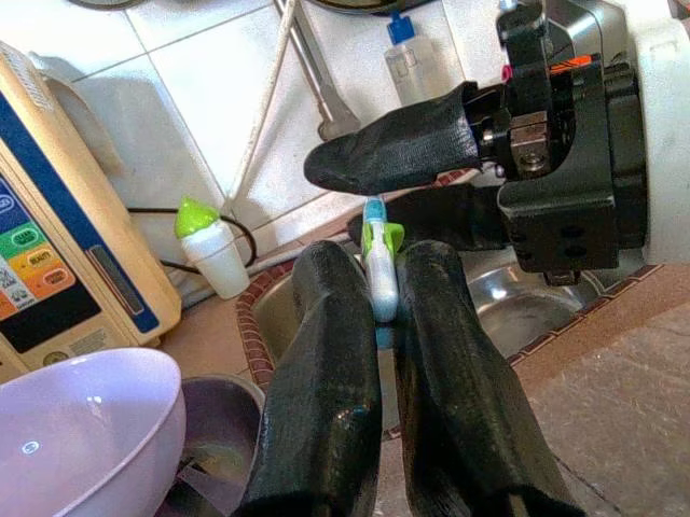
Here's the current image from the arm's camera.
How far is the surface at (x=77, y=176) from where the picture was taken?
About 35.8 cm from the camera.
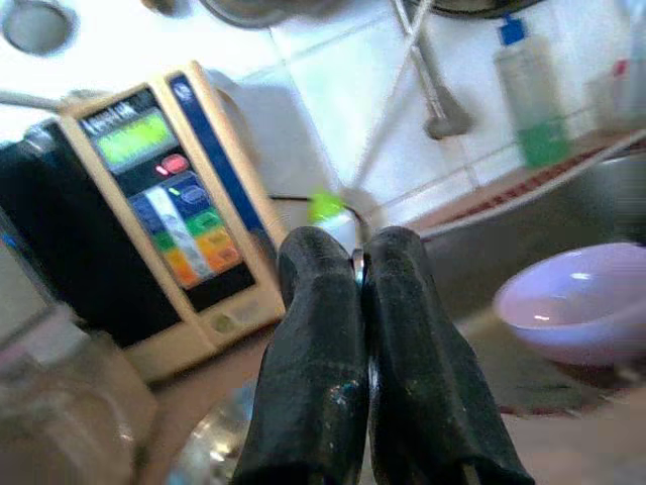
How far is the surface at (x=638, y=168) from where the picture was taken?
About 51.6 cm from the camera.
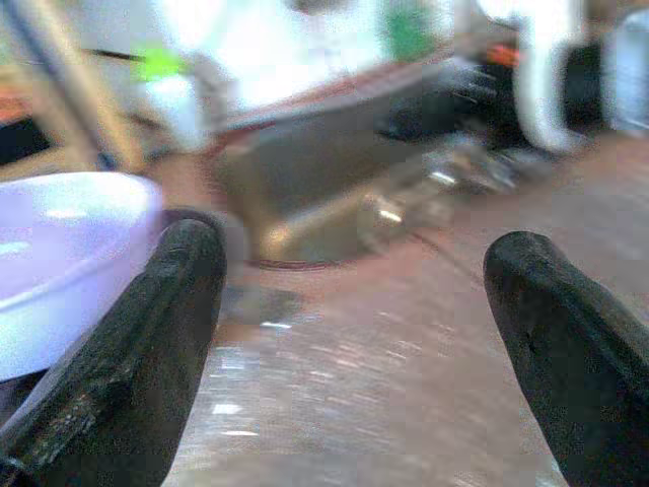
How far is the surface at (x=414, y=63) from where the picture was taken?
About 56.5 cm from the camera.
